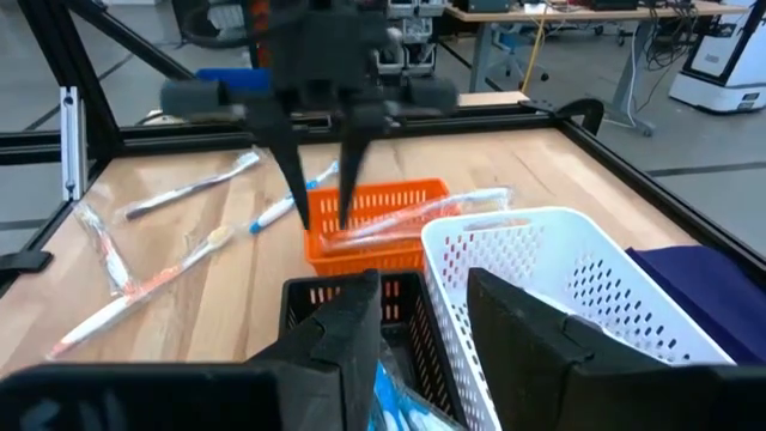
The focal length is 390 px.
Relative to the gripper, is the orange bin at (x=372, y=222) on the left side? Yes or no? yes
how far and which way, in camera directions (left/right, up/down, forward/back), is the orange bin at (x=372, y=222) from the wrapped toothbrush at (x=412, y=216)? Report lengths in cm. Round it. 4 centimetres left, then 1 centimetre down, then 3 centimetres forward
